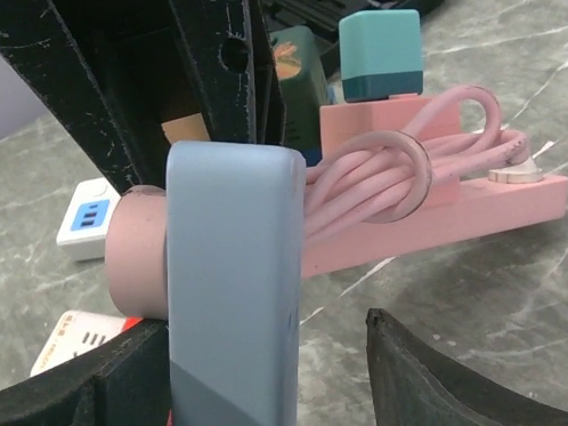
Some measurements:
(1) Does the white power strip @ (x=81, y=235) come after or before the image centre in a right-to-left scan?
Solution: after
(2) Turning the picture a quarter turn counterclockwise, is the white power strip then below or above the light blue socket block @ (x=236, y=184)?
Solution: below
(3) Using a camera frame where z increases straight out from the lens, is the z value of the light blue socket block @ (x=236, y=184) smaller than that of the white power strip?
Solution: yes
(4) Towing the light blue socket block @ (x=236, y=184) and the white power strip away from the lens together, is the white power strip the trailing one?
Solution: no
